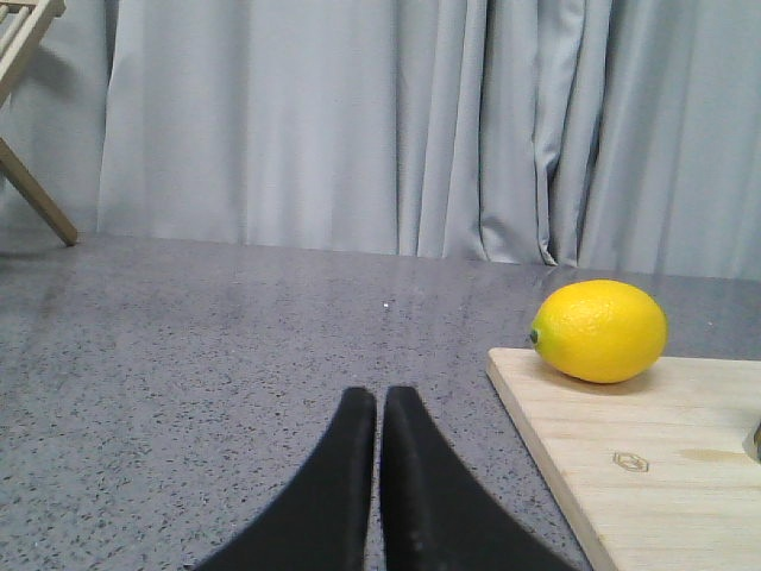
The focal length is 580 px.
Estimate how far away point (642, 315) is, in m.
0.364
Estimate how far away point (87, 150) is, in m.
0.707
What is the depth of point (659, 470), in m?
0.294
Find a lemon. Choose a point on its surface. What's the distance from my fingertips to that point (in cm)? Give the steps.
Where the fingertips would meet: at (379, 428), depth ≈ 11.6 cm
Lemon: at (598, 330), depth ≈ 35.7 cm
Ahead = object depth − fingertip depth = 35.7 − 11.6 = 24.1 cm
Right of the fingertips ≈ 13.2 cm
Down from the fingertips ≈ 0.8 cm
Distance = √(ahead² + right² + down²) = √(24.1² + 13.2² + 0.8²) = 27.5 cm
